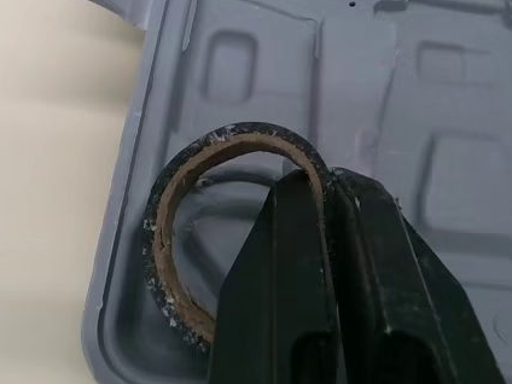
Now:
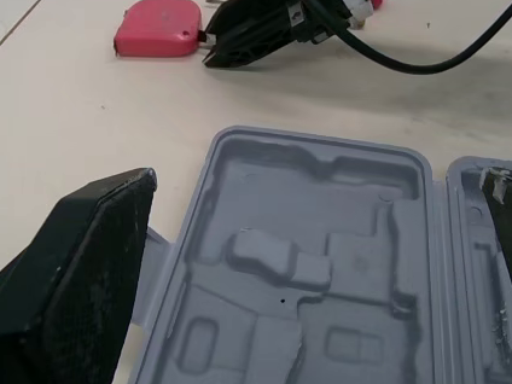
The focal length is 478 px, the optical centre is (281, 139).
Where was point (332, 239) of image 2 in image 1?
out of view
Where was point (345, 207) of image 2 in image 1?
out of view
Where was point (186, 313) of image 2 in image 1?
[204, 24]
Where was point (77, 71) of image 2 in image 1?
out of view
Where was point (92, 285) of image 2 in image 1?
on the gripper
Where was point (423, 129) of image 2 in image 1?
out of view
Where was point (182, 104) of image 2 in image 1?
out of view
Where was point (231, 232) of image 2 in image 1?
out of view
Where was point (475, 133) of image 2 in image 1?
out of view
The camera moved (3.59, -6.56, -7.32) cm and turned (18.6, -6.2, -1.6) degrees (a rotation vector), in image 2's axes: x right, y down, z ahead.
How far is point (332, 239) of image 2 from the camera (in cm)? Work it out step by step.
In image 1: out of view, so can't triangulate
Depth ≈ 23.7 cm
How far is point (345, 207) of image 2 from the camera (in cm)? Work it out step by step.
In image 1: out of view, so can't triangulate
Depth ≈ 25.5 cm
